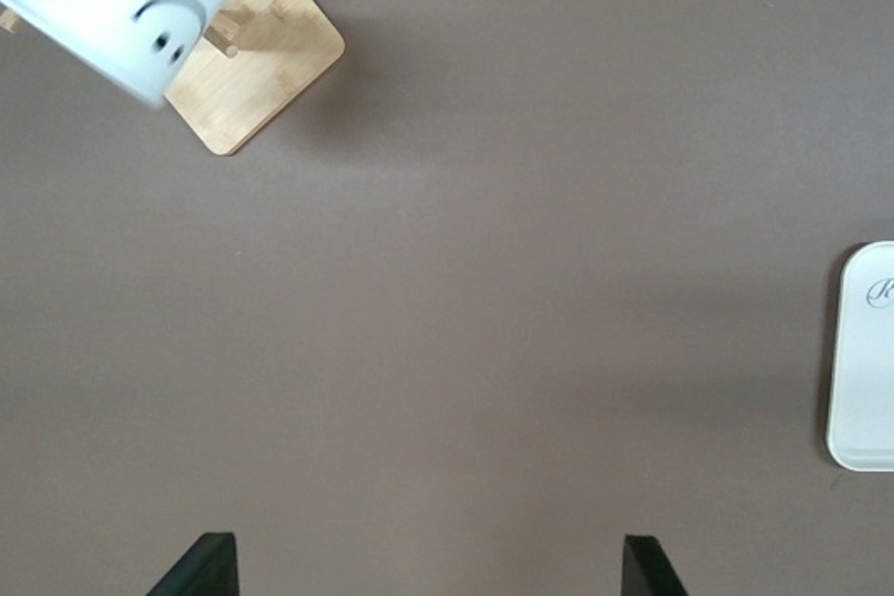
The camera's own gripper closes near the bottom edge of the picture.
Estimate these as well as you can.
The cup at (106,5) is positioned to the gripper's left.
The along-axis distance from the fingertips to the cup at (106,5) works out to 0.169 meters.
